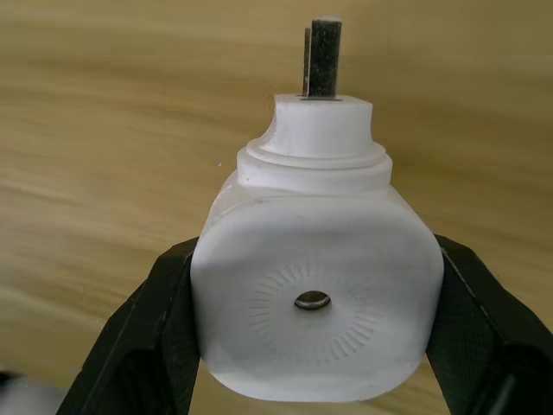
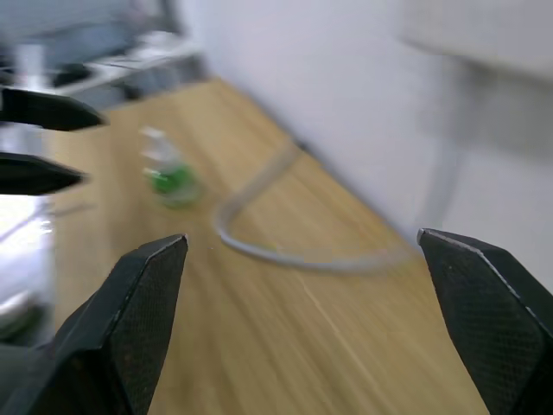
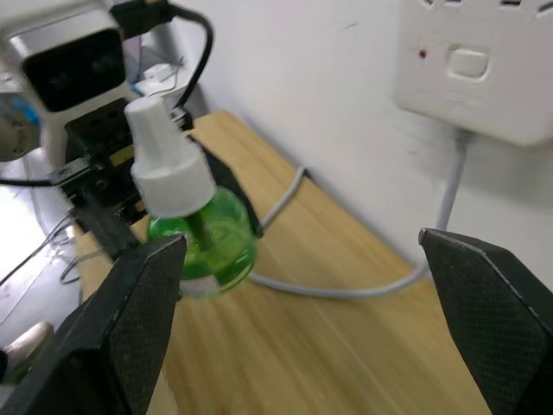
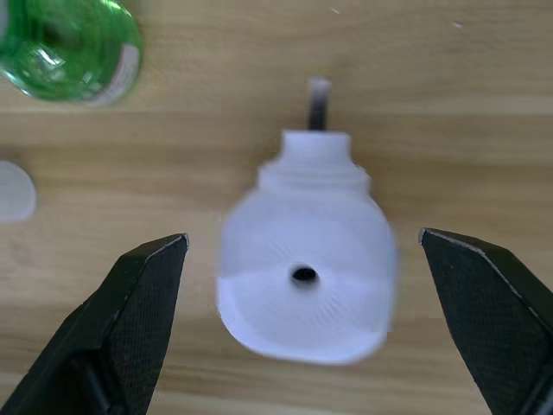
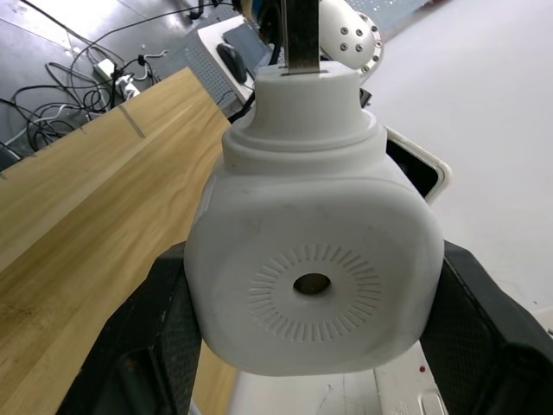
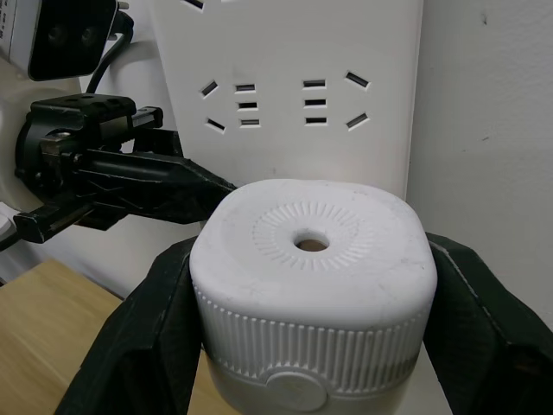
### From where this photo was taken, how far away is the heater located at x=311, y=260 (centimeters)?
7.4

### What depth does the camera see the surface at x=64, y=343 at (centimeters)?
40.8

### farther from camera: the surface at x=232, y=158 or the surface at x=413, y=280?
surface at x=232, y=158

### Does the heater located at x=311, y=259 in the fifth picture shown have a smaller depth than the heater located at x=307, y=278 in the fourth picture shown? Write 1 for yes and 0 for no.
1

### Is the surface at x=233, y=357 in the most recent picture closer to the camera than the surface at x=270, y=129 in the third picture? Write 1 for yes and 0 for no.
1

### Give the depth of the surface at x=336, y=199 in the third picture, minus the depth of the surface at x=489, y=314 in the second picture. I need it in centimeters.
39.7

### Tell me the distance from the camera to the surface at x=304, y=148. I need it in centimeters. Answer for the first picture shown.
7.0

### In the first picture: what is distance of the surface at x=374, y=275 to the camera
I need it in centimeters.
7.2

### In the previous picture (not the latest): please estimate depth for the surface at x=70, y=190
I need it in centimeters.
31.4

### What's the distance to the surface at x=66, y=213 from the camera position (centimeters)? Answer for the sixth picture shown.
13.4

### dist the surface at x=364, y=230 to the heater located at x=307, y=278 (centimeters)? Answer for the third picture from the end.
2.4

